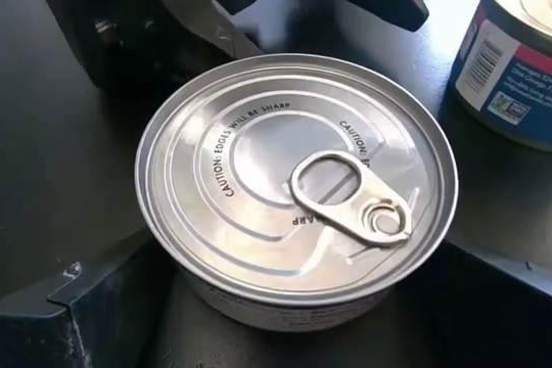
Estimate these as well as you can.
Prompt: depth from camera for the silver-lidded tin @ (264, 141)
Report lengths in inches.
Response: 3.6

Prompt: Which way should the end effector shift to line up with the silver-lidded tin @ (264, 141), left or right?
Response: left

